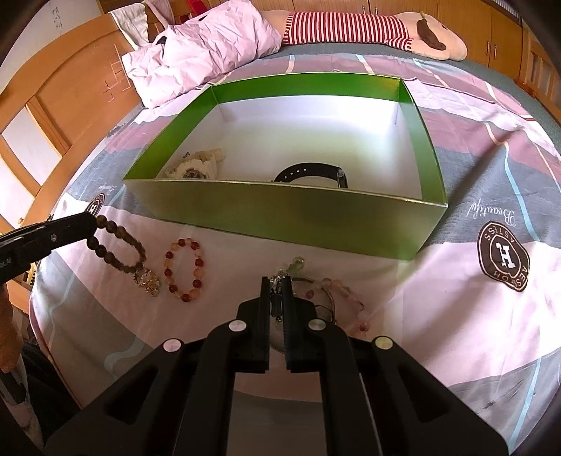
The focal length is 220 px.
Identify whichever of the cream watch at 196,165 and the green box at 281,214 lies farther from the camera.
cream watch
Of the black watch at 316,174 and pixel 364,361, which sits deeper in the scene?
black watch at 316,174
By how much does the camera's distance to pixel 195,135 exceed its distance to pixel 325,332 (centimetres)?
20.1
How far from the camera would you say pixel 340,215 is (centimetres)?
12.9
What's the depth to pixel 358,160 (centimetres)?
21.9
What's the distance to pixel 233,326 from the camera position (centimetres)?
7.6
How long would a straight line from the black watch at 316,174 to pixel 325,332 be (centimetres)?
16.2
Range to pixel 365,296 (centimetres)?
14.6
